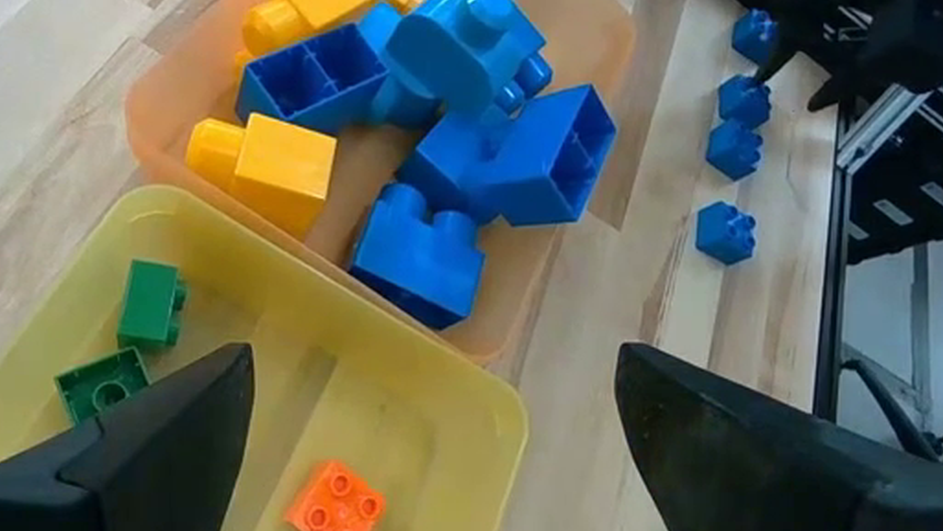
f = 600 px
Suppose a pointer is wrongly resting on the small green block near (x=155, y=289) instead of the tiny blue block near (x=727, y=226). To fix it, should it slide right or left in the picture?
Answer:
right
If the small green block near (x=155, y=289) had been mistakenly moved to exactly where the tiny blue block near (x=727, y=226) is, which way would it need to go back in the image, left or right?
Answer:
left
